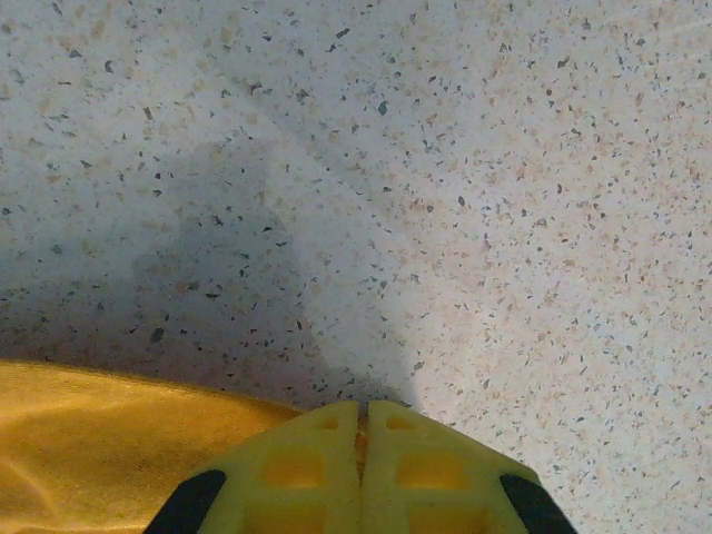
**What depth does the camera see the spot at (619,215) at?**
About 7.2 inches.

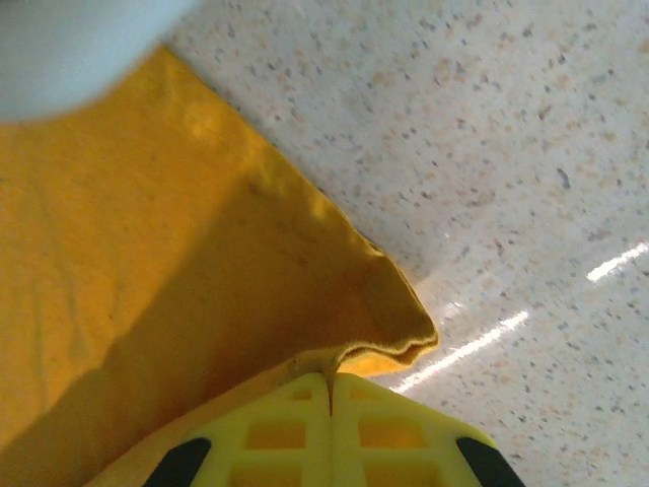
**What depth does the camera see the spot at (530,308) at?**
About 6.2 inches.

